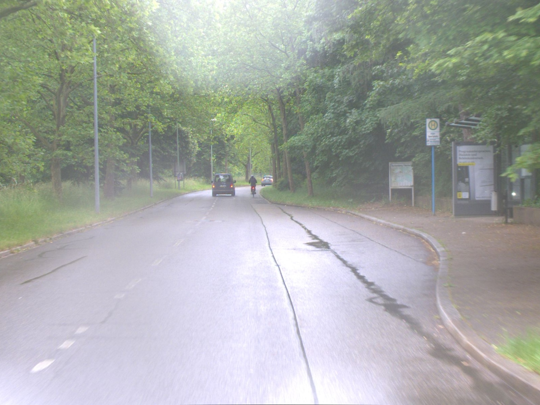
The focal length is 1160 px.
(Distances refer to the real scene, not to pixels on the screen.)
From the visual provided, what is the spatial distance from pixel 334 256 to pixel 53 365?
13672mm

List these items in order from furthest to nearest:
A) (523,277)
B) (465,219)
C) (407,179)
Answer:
1. (407,179)
2. (465,219)
3. (523,277)

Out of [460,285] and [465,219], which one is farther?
[465,219]

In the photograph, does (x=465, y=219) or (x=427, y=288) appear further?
(x=465, y=219)

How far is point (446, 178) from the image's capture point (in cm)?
4339

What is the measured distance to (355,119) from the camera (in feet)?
167

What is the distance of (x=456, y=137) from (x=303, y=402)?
108ft

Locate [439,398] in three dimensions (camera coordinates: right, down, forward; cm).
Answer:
(121, 139, 827)

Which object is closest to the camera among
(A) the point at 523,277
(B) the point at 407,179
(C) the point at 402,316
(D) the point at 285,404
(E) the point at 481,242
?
(D) the point at 285,404

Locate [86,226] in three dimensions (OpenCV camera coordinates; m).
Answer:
(-5.69, 0.75, 35.82)

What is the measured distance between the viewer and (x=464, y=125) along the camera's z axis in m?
36.4

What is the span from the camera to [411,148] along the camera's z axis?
145 feet

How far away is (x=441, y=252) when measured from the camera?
75.6 ft

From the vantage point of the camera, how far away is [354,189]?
205ft

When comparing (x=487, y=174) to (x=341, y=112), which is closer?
(x=487, y=174)

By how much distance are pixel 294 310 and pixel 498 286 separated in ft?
10.3

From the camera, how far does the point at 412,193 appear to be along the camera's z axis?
51055 millimetres

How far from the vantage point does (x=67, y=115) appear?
169 ft

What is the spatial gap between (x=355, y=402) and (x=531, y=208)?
77.0 ft

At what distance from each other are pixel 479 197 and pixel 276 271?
18.4 meters

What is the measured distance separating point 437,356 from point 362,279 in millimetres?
7578

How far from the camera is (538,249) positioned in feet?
70.0

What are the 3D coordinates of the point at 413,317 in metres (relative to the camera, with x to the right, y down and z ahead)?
(1.65, 1.30, 13.23)
